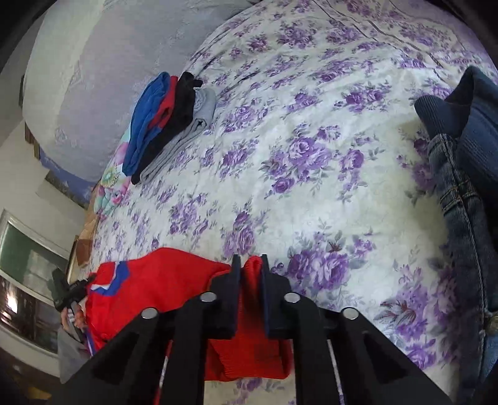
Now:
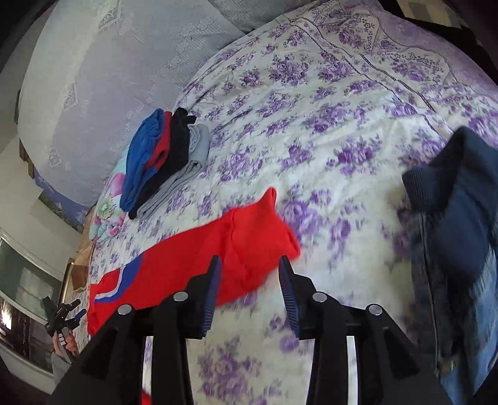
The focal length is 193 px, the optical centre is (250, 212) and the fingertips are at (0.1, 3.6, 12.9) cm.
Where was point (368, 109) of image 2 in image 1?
[376, 61]
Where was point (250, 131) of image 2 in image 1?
[256, 87]
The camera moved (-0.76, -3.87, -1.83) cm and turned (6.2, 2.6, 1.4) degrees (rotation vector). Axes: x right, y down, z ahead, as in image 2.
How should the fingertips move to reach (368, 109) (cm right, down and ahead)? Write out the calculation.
Match in image 1: (376, 61)
Lens distortion: too large to triangulate
Depth ≈ 18.1 cm
Right of the camera ≈ 14.8 cm
Down from the camera ≈ -12.9 cm
From the fingertips = (right, down, depth) - fingertips = (14.8, -12.9, 18.1) - (0.1, 3.6, 12.9) = (14.7, -16.5, 5.2) cm
Would the fingertips close on that exact spot? no
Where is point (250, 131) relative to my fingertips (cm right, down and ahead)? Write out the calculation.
Match in image 1: (256, 87)
Lens distortion: too large to triangulate
Depth ≈ 32.2 cm
Right of the camera ≈ 0.0 cm
Down from the camera ≈ -14.5 cm
From the fingertips = (right, down, depth) - fingertips = (0.0, -14.5, 32.2) - (0.1, 3.6, 12.9) = (-0.1, -18.1, 19.3) cm
Would the fingertips close on that exact spot? no
